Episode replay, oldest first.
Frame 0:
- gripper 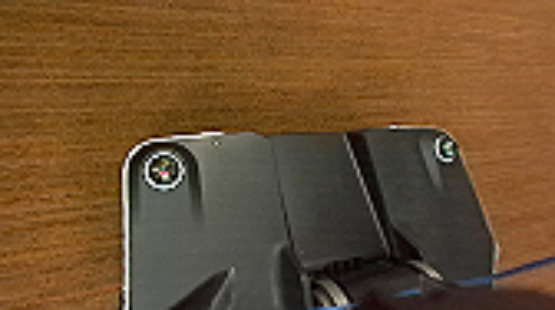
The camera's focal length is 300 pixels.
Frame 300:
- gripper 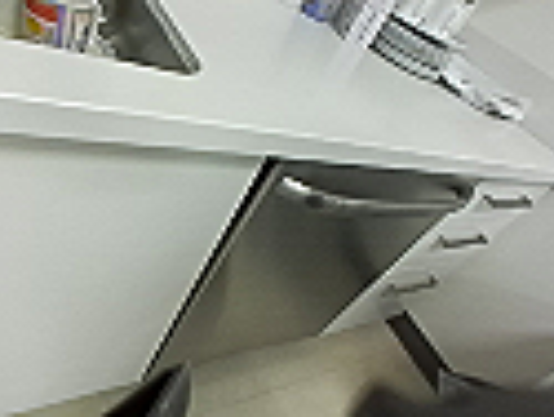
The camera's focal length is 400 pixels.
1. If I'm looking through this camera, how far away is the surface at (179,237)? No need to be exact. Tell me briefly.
63 centimetres or so.
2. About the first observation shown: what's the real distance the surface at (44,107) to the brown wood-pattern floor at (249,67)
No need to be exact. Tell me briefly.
Around 50 centimetres.
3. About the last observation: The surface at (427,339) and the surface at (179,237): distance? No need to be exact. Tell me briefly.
About 131 centimetres apart.
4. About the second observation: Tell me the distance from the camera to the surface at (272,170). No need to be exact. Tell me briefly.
59 centimetres or so.
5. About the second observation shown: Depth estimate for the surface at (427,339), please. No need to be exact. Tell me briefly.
Somewhere near 161 centimetres.
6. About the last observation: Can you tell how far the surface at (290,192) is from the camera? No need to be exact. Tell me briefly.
62 centimetres, roughly.
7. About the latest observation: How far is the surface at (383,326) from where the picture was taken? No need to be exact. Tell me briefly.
The depth is 178 centimetres.
